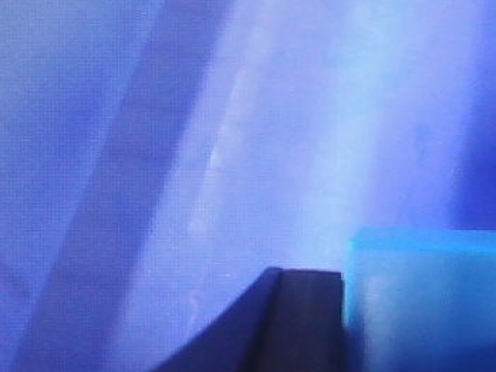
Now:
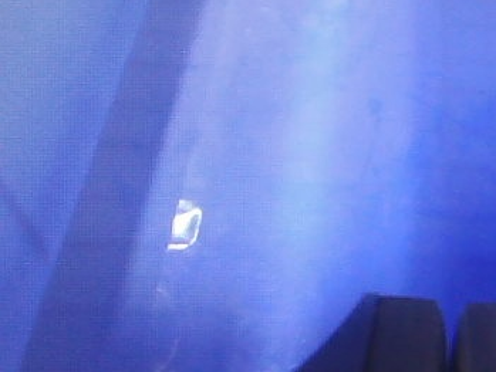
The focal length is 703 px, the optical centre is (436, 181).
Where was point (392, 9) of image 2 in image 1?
[456, 4]
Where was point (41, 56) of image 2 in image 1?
[33, 72]
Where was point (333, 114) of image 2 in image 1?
[372, 137]
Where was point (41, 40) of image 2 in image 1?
[34, 54]
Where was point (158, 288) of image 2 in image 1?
[152, 342]
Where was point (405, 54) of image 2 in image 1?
[464, 67]
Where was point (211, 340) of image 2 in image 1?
out of view
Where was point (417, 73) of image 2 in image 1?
[474, 93]
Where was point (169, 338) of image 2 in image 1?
out of view
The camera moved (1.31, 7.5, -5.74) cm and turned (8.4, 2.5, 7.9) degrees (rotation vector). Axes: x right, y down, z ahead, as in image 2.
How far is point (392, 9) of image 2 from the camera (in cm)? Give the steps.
Match in image 1: (456, 4)
Lens distortion: small
With the camera's turn undone = (456, 4) rotated by (-8.4, -2.5, -7.9) degrees = (408, 111)
Parallax in y = 111 - 9 = 102 px
Pixels from centre = 111 - 181 = -70 px
Depth = (focal length * move down - pixels from centre * move ahead) / parallax = (703 * 7.5 - (-70) * (-5.74)) / 102 = (5272.5 - 401.8) / 102 = 4870.7 / 102 = 47.8 cm
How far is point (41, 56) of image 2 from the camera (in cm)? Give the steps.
Match in image 1: (33, 72)
Lens distortion: too large to triangulate
Depth ~ 31.4 cm
